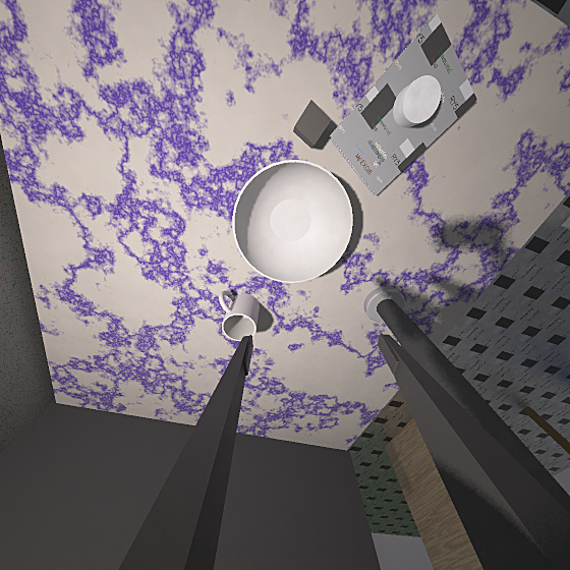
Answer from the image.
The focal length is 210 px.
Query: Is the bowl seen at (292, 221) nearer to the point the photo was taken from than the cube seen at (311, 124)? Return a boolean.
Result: False
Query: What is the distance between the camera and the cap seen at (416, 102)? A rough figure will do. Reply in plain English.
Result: It's 301 mm away.
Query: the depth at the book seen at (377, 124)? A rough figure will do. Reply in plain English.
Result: Roughly 335 mm.
